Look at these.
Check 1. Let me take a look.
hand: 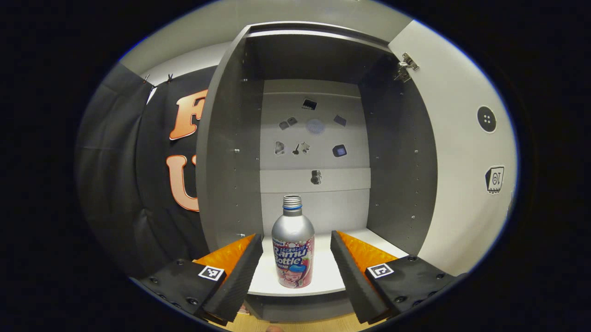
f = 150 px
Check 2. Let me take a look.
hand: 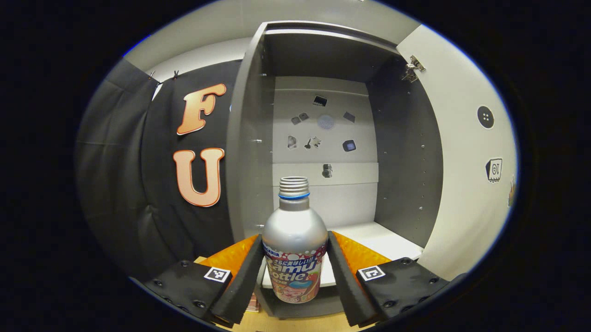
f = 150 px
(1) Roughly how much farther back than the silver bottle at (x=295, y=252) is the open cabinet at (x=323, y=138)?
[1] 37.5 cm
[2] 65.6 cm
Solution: [1] 37.5 cm
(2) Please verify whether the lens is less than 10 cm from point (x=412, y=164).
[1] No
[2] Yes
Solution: [1] No
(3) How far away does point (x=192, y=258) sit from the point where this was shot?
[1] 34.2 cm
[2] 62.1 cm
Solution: [2] 62.1 cm
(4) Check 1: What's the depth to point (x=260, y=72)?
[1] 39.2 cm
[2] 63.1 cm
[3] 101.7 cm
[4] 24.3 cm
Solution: [1] 39.2 cm
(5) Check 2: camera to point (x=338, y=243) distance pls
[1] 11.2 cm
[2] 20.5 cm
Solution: [1] 11.2 cm
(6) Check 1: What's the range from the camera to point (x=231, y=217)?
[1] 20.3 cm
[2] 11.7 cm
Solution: [1] 20.3 cm
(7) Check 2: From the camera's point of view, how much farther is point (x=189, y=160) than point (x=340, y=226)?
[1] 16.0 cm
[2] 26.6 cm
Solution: [1] 16.0 cm
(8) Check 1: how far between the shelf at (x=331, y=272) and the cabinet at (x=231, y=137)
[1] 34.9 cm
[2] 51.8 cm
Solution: [1] 34.9 cm
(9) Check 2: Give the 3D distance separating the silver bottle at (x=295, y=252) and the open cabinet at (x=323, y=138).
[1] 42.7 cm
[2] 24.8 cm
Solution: [1] 42.7 cm
